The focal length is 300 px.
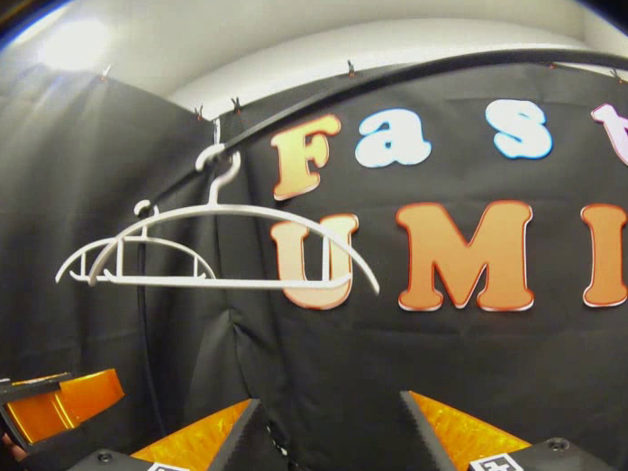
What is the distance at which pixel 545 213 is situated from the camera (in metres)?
0.583

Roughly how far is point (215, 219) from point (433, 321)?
1.016 m

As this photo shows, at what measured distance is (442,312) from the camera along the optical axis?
710mm

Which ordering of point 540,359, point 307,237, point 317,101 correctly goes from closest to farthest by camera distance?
point 317,101 → point 540,359 → point 307,237

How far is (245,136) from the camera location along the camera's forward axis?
0.293 m

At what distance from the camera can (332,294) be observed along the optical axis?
0.948 metres

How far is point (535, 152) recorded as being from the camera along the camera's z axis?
0.616 meters

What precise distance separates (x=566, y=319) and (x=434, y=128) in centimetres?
73.9

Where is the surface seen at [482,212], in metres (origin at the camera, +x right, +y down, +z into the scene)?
(0.446, -0.087, 0.679)

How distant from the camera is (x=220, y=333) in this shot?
114.1cm

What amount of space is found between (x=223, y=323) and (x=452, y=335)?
937 mm

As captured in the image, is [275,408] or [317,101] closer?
[317,101]

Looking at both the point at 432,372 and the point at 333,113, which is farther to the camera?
the point at 333,113

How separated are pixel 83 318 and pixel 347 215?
929mm

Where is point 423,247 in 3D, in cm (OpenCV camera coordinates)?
(30.2, 3.0, 76.2)

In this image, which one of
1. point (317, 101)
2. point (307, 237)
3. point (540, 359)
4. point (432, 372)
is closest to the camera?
point (317, 101)

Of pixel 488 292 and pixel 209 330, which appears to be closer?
pixel 488 292

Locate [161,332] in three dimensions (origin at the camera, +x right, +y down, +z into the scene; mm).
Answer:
(-582, 393, 922)

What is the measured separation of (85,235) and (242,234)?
654mm

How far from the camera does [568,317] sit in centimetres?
50.4

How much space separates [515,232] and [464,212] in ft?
0.512

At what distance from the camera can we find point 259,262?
1170 millimetres

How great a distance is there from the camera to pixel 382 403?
772 millimetres
